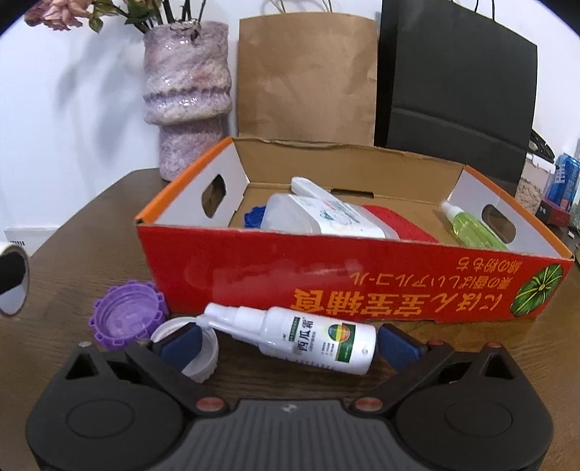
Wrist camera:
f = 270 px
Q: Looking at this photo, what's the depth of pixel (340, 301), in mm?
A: Close to 158 mm.
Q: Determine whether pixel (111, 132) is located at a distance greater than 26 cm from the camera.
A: Yes
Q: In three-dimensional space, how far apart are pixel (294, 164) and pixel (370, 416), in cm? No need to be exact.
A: Just about 32 cm.
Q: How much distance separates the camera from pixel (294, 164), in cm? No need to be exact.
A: The depth is 33 cm.
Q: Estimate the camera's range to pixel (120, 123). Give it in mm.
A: Estimated at 412 mm.
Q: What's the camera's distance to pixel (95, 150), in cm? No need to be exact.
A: Roughly 44 cm.
